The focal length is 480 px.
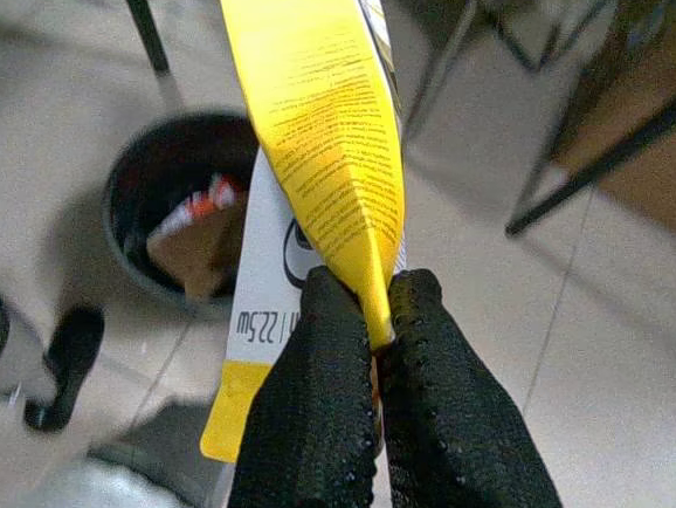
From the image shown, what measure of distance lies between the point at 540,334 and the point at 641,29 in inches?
21.61

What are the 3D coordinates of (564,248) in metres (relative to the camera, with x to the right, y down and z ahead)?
(0.415, -0.010, 0.871)

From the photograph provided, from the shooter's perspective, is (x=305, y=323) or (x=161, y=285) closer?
(x=305, y=323)

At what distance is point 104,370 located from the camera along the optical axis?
693mm

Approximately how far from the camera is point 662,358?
844 mm

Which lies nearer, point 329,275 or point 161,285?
point 329,275

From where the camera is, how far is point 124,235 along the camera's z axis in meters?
0.55

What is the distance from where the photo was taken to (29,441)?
65.2 centimetres

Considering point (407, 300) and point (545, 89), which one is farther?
point (545, 89)

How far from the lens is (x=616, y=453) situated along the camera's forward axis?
0.78 meters

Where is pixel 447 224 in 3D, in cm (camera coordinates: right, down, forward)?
(19.5, -5.4, 85.3)

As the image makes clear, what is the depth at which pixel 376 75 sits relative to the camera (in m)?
0.12

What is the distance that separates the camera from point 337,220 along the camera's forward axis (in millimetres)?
100

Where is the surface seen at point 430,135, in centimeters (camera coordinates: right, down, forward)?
(17.5, -22.5, 89.6)

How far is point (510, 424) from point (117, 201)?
1.808 ft

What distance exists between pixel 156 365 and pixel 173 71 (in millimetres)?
519

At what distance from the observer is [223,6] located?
0.12 meters

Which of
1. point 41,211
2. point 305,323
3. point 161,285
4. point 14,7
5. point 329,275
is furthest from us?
point 14,7

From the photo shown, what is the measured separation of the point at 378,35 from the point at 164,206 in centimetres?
57.7

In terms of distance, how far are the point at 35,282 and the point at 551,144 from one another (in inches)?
36.87

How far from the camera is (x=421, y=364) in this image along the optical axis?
69 millimetres

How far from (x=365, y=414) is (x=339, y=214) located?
4.9 cm

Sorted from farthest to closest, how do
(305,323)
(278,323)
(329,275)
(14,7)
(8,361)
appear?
(14,7) > (8,361) > (278,323) > (329,275) > (305,323)
